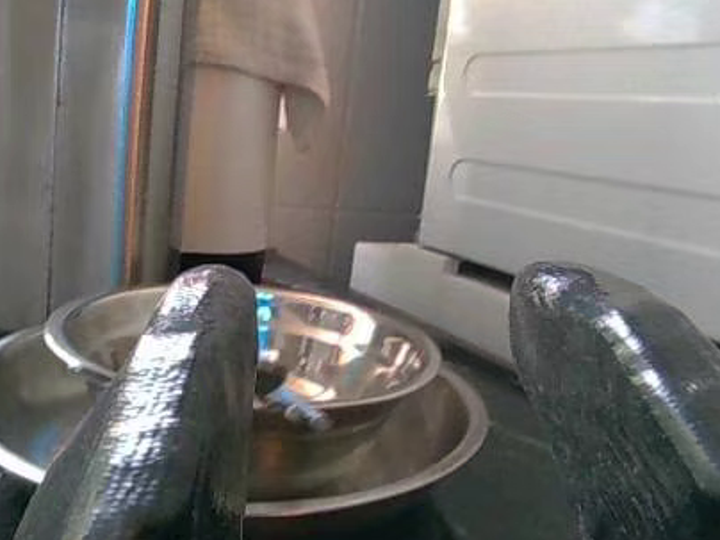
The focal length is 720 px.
(1) Let me know the depth of the spot at pixel column 170, row 198. Report lengths in metres.
Solution: 0.386 metres
(2) Tell me the distance from the viewpoint to the spot at pixel column 351, row 466. Report lengths in metres.
Solution: 0.252 metres
(3) Give the depth of the spot at pixel column 188, row 364 relative to the camera. Report lengths in metres.
Solution: 0.069 metres
(4) Give me the depth of the spot at pixel column 38, row 134. Report lengths in metres.
Solution: 0.345 metres
(5) How far is the spot at pixel column 243, row 302 from where the picture was taken, in metres?
Solution: 0.089 metres
(6) The spot at pixel column 695, row 396 is how far from the camera, in metres?
Solution: 0.066 metres
